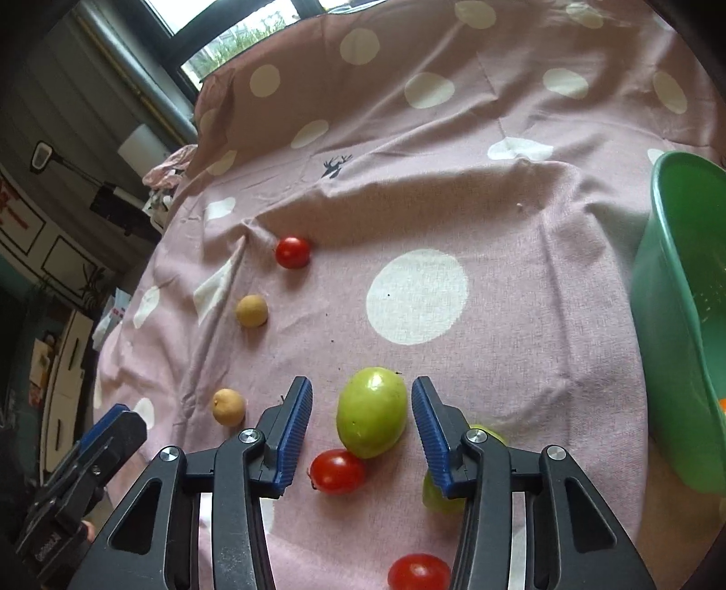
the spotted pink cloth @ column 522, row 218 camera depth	161 millimeters
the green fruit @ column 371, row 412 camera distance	121 millimeters
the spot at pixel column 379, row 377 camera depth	130 millimeters
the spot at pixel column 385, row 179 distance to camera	199 millimeters
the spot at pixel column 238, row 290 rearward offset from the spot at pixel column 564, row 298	108 millimeters
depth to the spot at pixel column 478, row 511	47 millimeters
